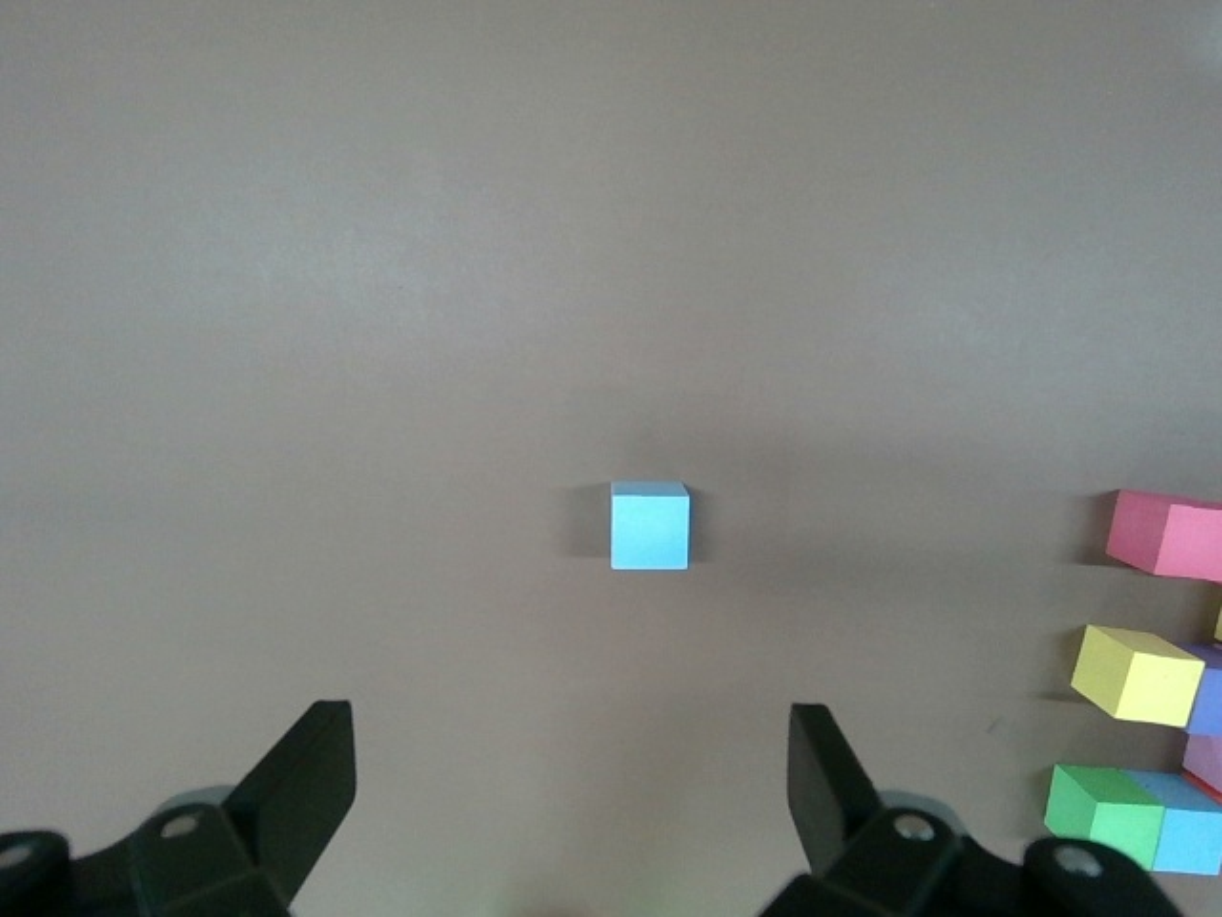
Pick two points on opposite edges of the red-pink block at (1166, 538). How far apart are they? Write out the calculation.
Real span ≈ 6.5 cm
Edges: (1162, 576), (1172, 498)
Span in pixels = sqrt((1172 - 1162)^2 + (576 - 498)^2) = 79 px
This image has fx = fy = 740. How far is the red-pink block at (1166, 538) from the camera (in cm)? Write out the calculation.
Depth = focal length * real span / span in pixels = 740 * 6.5 / 79 = 60.9 cm
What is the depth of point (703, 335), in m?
0.615
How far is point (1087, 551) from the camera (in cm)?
65.4
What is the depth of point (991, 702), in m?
0.674
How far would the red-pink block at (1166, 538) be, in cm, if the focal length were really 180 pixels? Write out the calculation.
Depth = focal length * real span / span in pixels = 180 * 6.5 / 79 = 14.8 cm
